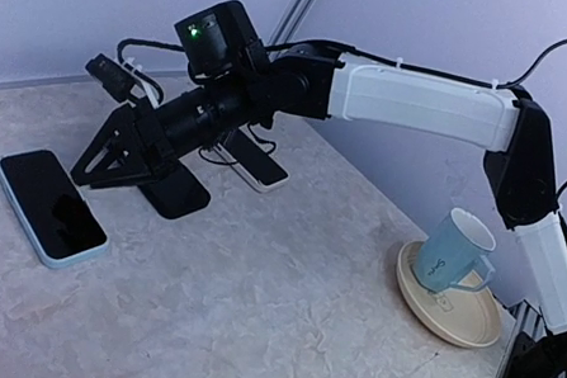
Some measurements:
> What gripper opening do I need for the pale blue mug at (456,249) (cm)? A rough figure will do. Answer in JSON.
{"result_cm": 11}
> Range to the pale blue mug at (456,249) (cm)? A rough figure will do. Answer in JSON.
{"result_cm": 60}
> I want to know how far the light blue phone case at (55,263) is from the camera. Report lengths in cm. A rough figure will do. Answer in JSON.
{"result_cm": 34}
